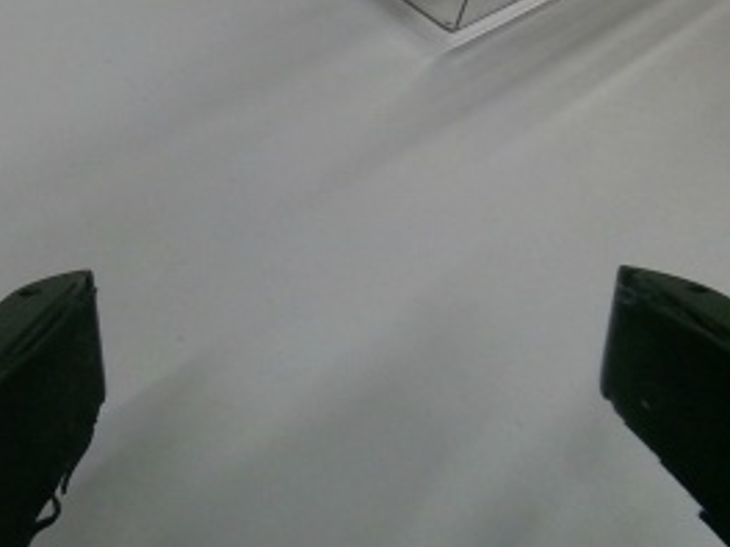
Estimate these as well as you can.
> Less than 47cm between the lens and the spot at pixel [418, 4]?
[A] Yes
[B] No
[A]
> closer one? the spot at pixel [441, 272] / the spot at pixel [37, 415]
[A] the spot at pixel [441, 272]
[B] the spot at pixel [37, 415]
[B]
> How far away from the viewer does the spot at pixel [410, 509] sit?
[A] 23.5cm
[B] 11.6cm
[B]
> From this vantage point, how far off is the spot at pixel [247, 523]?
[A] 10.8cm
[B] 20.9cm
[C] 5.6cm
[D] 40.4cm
[A]
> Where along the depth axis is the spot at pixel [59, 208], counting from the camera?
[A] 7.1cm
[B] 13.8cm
[B]
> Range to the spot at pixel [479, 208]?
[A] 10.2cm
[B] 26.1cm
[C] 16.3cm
[C]
